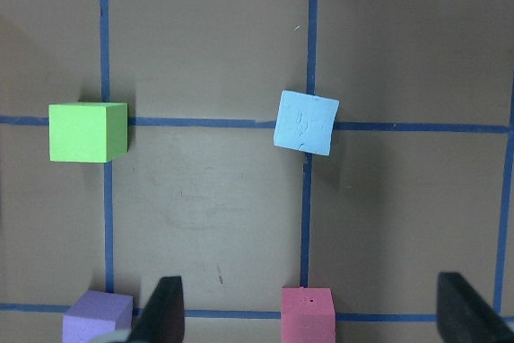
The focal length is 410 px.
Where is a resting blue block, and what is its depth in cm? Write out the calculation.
Position in the image: (305, 118)
Edges: (300, 150), (310, 95)
Apparent size = √((310 − 300)² + (150 − 95)²) = 56 px
Real size ≈ 6.0 cm
Distance = focal length × real size ÷ apparent size = 410 × 6.0 ÷ 56 = 43.9 cm
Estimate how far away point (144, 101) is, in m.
0.494
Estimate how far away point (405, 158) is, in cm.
49.8
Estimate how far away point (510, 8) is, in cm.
47.7
